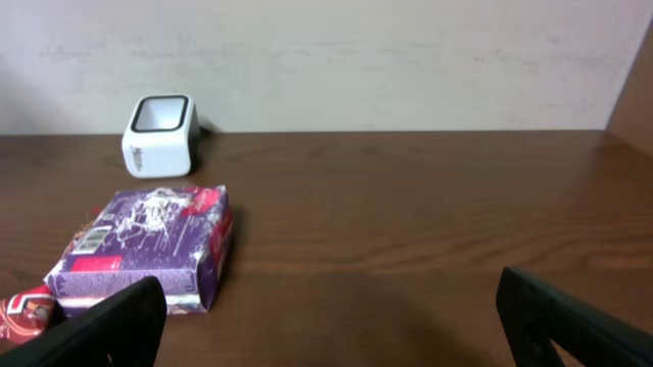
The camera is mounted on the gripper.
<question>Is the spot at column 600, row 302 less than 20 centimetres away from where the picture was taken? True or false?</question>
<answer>false</answer>
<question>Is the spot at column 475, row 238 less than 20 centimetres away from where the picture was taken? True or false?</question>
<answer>false</answer>
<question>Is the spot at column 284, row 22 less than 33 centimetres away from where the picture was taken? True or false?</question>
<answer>false</answer>
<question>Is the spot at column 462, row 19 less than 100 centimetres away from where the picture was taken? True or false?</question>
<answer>true</answer>
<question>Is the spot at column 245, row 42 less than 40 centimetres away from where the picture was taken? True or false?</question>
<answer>false</answer>
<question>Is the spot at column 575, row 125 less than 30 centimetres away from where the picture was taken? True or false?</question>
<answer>false</answer>
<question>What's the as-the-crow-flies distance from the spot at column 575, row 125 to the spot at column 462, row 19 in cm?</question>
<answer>31.5 centimetres</answer>
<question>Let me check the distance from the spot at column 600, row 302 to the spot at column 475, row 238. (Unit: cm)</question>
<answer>11.4 centimetres</answer>
